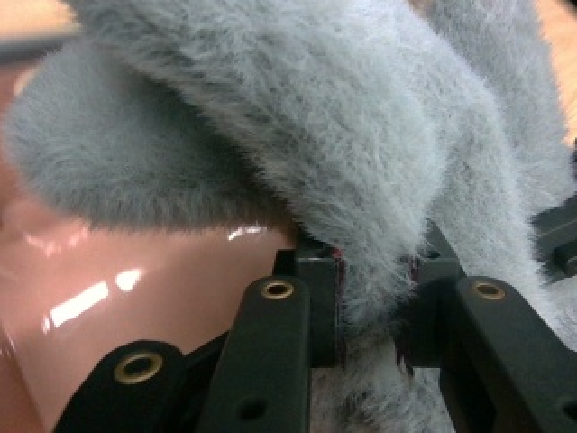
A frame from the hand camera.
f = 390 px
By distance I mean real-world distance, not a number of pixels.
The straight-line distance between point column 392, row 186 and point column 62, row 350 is seventeen centimetres.
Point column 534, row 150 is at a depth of ten centimetres.
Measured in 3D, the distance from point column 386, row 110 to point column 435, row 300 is four centimetres.
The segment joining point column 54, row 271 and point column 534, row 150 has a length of twenty centimetres.
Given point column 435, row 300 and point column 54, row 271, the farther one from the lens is point column 54, row 271.
